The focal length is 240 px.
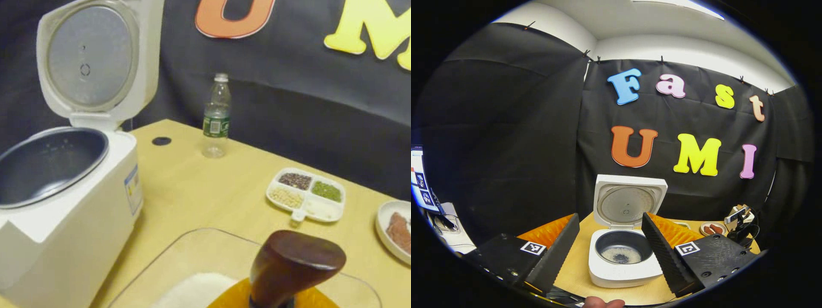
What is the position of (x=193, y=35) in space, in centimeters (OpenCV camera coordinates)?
(-7.7, -49.6, 78.3)

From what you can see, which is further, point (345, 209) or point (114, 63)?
point (345, 209)

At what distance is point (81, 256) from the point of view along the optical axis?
0.19 m

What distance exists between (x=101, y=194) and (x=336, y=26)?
727 mm

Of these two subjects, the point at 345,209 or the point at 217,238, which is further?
the point at 345,209

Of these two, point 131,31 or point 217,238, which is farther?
point 217,238

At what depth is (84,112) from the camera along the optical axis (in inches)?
13.89

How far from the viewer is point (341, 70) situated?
54.9 cm

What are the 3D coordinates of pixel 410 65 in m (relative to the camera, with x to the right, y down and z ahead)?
(0.519, -0.312, 0.422)

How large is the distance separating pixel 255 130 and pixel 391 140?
1.369 feet

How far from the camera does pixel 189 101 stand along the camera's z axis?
86.1cm

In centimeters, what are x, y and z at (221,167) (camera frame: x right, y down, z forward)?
(3.7, 3.7, 56.0)

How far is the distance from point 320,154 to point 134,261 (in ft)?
1.91

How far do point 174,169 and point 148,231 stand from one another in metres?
0.22

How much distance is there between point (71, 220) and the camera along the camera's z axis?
0.609ft

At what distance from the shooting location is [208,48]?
2.505 ft

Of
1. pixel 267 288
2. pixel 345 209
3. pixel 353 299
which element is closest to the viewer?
pixel 267 288

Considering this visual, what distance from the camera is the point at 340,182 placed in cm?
50.8

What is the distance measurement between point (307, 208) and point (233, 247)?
0.560 feet

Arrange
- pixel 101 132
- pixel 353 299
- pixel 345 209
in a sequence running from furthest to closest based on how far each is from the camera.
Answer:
pixel 345 209, pixel 101 132, pixel 353 299

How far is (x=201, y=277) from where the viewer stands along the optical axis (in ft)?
0.82

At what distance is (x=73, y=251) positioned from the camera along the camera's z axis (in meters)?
0.18

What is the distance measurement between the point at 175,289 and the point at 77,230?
0.432ft
